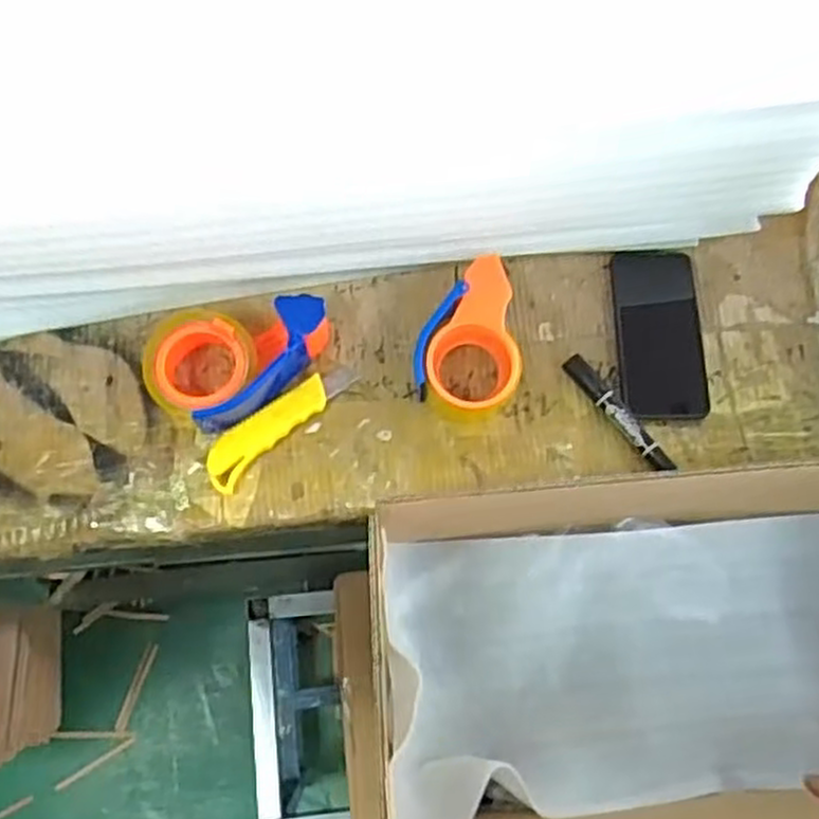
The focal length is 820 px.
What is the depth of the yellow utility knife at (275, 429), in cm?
71.8
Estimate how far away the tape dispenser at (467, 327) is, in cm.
73.1
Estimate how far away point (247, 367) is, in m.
0.687
